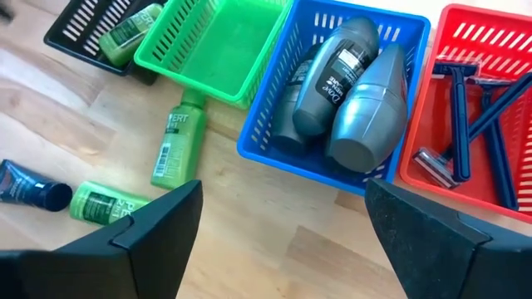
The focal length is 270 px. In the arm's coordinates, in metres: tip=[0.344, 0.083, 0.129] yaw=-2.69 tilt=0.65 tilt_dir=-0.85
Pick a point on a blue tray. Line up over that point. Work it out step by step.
Blue tray: pixel (274, 145)
Spot straight below the gripper: (308, 211)
Error right in the image ≈ -0.025 m
Error up in the image ≈ 0.054 m
Image right, in the arm's axes = (cos(yaw), sin(yaw)) = (cos(-2.69), sin(-2.69)) = (-0.900, -0.436)
Image up, in the arm's axes = (-sin(yaw), cos(yaw)) = (0.436, -0.900)
Move = error right × image right + error up × image up = -0.025 × (-0.900, -0.436) + 0.054 × (0.436, -0.900) = (0.046, -0.038) m
Target = tip + move = (0.344, 0.083) + (0.046, -0.038) = (0.390, 0.045) m
Distance to move = √(0.046² + (-0.038)²) = 0.060 m
Lined up already (within 0.02 m)? 0.060 ≥ 0.02, so no
